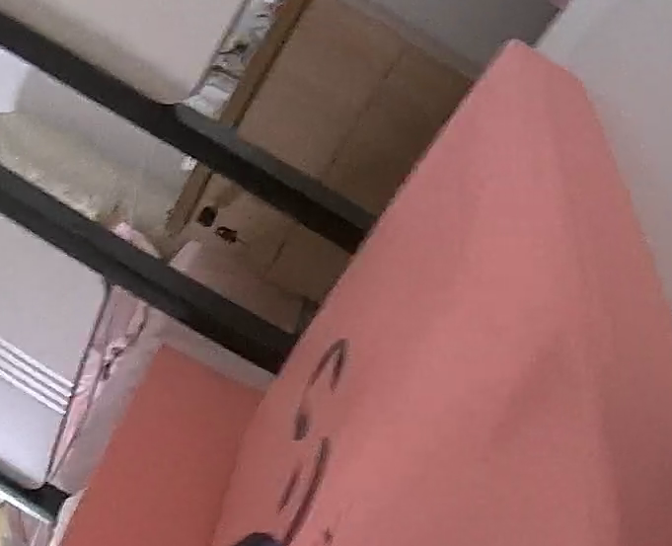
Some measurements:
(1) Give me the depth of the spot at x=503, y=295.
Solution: Around 7.3 inches.
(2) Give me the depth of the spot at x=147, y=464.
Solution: Around 18.1 inches.
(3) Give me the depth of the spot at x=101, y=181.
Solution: Around 56.3 inches.
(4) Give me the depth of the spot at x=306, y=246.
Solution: Around 42.2 inches.
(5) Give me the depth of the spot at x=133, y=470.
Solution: Around 17.6 inches.
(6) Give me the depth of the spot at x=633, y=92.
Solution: Around 10.5 inches.
